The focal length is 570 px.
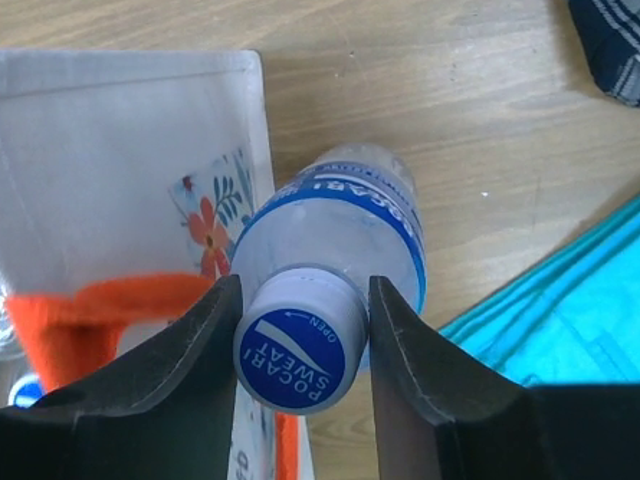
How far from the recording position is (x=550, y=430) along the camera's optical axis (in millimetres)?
36

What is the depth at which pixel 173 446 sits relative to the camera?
0.262 ft

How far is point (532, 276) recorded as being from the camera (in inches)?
14.61

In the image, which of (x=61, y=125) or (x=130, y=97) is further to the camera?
(x=130, y=97)

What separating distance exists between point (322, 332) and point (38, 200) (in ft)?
0.29

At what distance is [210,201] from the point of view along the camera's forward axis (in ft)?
0.89

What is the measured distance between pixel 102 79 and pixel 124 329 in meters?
0.10

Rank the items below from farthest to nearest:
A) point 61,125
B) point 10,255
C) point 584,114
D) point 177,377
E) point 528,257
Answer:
point 528,257 → point 584,114 → point 61,125 → point 10,255 → point 177,377

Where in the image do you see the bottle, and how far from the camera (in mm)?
[344,219], 170 mm

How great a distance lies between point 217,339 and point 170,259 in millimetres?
113

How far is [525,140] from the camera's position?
0.36 meters

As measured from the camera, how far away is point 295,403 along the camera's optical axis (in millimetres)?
130

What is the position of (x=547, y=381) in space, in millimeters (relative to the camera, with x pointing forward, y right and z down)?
(360, 144, 90)

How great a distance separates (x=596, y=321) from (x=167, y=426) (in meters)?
0.33

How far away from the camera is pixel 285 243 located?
0.552 ft

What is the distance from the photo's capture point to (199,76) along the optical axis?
1.003 ft

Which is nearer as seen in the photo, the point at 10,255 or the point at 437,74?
the point at 10,255

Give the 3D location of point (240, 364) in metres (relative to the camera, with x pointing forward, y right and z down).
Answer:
(0.129, -0.018, 0.028)
